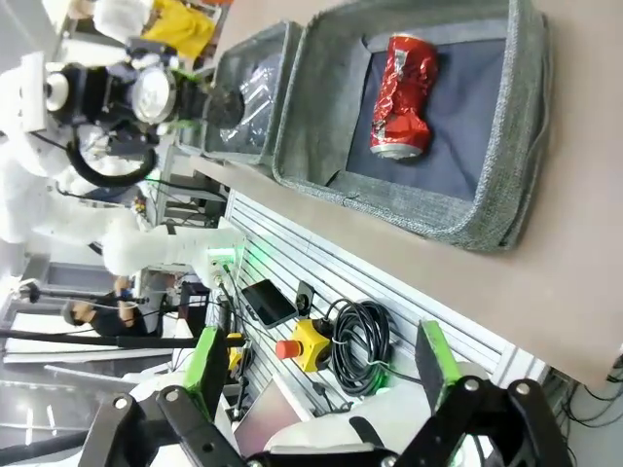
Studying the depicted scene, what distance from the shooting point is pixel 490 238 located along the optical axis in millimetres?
241

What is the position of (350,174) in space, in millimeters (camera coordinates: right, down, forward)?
(47, -82, 425)

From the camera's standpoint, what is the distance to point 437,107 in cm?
32.4

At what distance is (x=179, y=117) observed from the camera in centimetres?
33.4

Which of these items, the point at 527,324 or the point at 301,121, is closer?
the point at 527,324

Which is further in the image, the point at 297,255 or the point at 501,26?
the point at 297,255

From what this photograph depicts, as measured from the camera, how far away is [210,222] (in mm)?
2687

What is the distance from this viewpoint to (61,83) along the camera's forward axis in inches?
10.98

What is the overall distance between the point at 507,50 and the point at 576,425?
1.595 feet

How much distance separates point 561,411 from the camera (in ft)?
1.19

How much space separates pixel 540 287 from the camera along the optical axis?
24.0 centimetres

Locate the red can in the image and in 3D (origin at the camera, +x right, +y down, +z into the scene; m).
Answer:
(401,95), at (0.088, -0.145, 0.324)

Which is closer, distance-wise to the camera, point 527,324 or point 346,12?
point 527,324

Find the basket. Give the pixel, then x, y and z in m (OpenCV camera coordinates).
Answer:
(506, 146), at (0.127, -0.062, 0.202)

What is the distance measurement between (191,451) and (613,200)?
0.952 ft

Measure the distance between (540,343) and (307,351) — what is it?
463 mm

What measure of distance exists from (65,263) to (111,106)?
6243 millimetres

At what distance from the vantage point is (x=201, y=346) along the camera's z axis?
129 mm

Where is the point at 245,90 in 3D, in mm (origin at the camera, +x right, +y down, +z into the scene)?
(-136, -307, 669)
